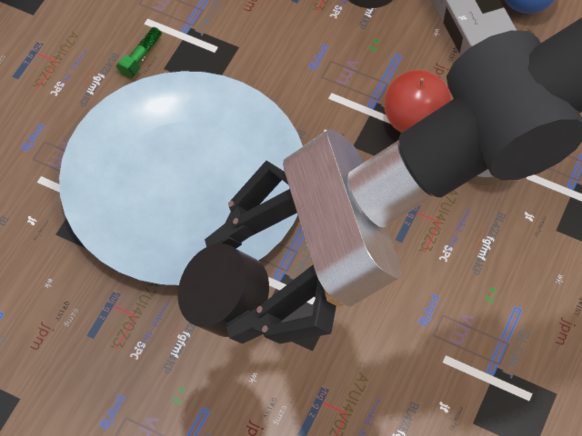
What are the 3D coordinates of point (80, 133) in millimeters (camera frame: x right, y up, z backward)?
(-188, 76, -1079)

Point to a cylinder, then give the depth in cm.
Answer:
(221, 287), 81.0 cm

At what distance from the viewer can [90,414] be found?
0.97 metres

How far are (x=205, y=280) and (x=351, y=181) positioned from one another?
0.426 ft

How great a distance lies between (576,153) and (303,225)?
1.338 ft

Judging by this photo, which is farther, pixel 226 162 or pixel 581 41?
pixel 226 162

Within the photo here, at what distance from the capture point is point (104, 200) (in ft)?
3.46

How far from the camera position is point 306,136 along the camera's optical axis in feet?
3.60

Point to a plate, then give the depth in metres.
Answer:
(170, 170), 1.075 metres

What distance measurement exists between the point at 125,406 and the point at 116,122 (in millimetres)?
266

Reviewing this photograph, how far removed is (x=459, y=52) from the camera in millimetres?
1139

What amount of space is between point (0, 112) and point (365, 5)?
1.178 ft

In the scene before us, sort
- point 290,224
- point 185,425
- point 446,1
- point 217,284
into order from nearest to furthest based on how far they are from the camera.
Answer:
point 217,284 < point 185,425 < point 290,224 < point 446,1

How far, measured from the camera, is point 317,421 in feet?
3.18

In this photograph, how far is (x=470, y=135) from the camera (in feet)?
2.38

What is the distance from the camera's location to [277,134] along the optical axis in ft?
3.55

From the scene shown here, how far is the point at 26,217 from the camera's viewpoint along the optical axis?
3.466 ft

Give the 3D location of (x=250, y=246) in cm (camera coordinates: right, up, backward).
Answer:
(-3.4, -2.4, -102.9)

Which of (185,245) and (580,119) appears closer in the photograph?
(580,119)
